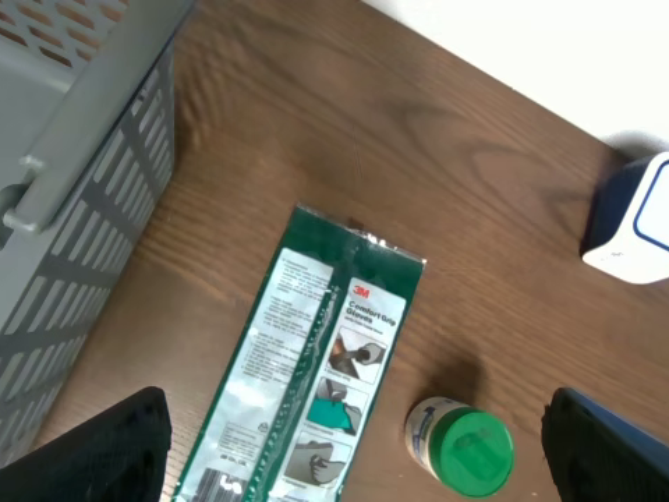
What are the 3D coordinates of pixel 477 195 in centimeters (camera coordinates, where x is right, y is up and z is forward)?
(15.5, 6.0, 48.4)

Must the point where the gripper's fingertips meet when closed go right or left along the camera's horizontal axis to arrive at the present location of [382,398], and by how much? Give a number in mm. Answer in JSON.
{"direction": "right", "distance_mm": 42}

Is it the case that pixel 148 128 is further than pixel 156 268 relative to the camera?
No

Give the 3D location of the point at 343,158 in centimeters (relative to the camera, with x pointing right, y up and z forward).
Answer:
(1.0, 9.4, 45.9)

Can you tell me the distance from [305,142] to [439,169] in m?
0.145

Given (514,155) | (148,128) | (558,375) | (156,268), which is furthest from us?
(514,155)

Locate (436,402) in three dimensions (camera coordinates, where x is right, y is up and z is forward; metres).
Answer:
(0.094, -0.138, 0.409)

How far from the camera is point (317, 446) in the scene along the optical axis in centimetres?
39.3

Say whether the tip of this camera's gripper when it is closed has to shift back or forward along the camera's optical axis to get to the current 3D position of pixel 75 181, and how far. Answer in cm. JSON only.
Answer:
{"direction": "forward", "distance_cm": 4.9}

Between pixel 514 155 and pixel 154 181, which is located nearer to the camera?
pixel 154 181

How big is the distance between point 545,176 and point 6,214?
1.662 feet

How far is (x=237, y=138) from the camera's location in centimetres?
44.0

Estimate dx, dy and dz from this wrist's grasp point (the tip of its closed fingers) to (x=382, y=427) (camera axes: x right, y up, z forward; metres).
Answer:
(0.042, -0.132, 0.328)

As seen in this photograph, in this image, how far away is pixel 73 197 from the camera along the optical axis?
0.150 m

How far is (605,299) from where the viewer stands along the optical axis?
0.497 meters

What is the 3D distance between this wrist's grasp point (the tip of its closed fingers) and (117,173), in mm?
194

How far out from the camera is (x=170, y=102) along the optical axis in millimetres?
268

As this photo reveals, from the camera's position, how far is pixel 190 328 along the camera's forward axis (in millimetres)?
404

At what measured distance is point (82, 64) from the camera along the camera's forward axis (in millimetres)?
373

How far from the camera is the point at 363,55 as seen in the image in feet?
1.586

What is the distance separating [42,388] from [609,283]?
21.38 inches

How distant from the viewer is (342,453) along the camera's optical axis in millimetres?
399

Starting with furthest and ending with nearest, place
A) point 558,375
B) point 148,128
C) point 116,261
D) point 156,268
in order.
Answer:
point 558,375
point 156,268
point 116,261
point 148,128

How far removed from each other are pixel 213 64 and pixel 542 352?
1.467 ft

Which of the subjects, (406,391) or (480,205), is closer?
(406,391)

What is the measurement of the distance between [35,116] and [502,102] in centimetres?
46.2

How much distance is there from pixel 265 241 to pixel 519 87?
342 millimetres
